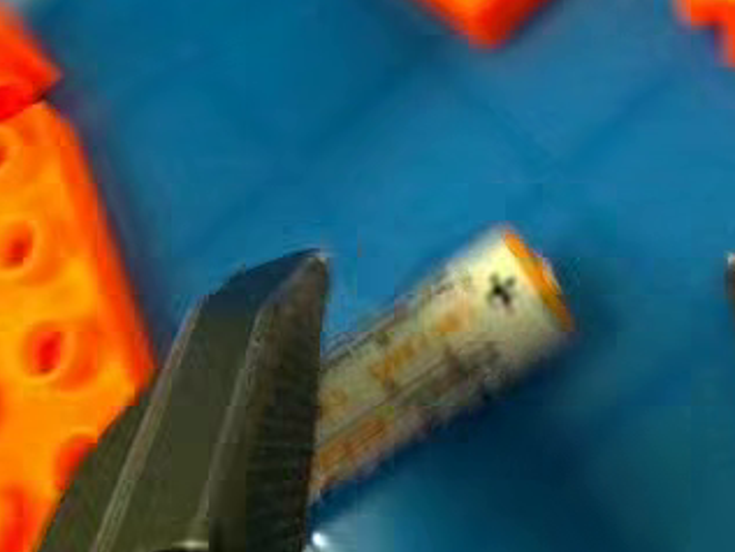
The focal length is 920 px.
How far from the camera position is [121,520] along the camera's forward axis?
6.4 cm

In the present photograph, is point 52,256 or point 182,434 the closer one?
point 182,434

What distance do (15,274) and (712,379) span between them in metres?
0.090

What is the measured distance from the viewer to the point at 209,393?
72 millimetres

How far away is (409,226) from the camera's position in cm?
12.4

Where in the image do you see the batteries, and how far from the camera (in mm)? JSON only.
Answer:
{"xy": [430, 346], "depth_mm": 107}

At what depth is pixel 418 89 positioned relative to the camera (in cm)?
13.0

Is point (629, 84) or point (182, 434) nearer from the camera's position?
point (182, 434)

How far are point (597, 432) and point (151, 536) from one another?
61mm

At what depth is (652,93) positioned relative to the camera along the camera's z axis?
11.9cm

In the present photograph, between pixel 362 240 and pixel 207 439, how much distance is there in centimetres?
6.1

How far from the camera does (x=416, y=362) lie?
4.21 inches

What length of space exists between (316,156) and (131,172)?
3.0 cm

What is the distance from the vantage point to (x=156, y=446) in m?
0.068

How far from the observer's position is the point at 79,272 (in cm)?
12.5

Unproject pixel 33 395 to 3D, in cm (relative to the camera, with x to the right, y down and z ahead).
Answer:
(-4.4, 1.5, 12.1)

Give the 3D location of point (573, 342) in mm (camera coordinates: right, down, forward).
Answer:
(25, 8, 111)

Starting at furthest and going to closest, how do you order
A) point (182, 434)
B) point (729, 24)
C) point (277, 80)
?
point (277, 80) > point (729, 24) > point (182, 434)
